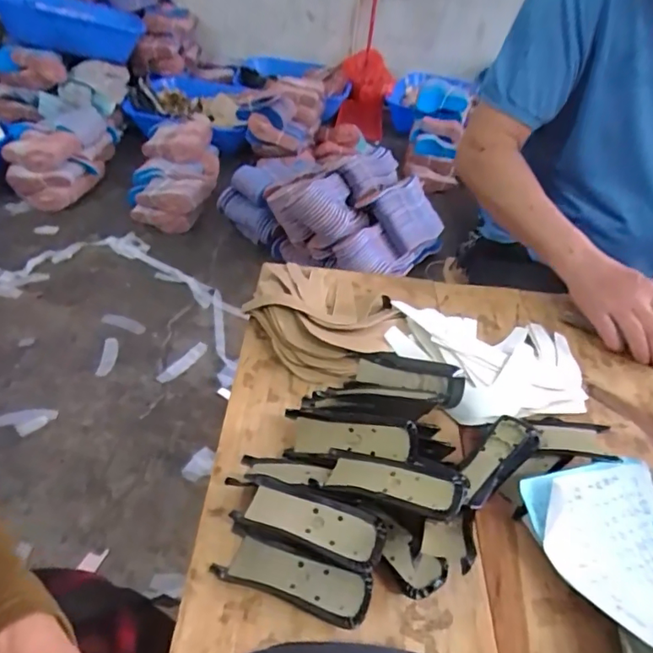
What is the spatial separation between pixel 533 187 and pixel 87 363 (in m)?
1.26

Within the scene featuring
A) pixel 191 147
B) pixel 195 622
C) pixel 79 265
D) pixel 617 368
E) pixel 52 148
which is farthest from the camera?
pixel 191 147

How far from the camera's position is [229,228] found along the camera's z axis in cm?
190.4

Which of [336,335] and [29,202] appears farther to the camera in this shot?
[29,202]

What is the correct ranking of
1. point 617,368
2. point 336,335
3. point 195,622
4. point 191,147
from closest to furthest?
point 195,622
point 336,335
point 617,368
point 191,147

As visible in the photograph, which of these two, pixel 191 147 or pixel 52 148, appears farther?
pixel 191 147

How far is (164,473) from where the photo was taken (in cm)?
122.7

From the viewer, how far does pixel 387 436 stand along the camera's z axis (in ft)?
1.46

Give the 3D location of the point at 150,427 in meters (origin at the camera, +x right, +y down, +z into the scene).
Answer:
(-0.462, 0.265, 1.351)

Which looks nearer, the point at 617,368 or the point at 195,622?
the point at 195,622

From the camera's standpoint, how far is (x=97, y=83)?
2.06 m

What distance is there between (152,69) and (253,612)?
2437 millimetres

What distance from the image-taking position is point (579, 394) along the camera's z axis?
55.5cm

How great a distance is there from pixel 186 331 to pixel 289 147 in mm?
1000

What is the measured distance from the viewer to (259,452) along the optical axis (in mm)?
470

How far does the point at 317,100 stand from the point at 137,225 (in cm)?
98.3

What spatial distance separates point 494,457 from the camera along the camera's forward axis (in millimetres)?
455

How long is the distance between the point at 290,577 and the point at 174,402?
42.36 inches

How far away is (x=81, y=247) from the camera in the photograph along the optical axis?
1.82m

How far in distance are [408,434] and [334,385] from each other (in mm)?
116

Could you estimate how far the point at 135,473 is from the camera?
124.2 centimetres

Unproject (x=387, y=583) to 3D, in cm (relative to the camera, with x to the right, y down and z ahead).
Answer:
(4.8, 20.1, 40.1)

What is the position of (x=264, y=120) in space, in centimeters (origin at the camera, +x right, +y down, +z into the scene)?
(-25.5, -84.8, 211.6)
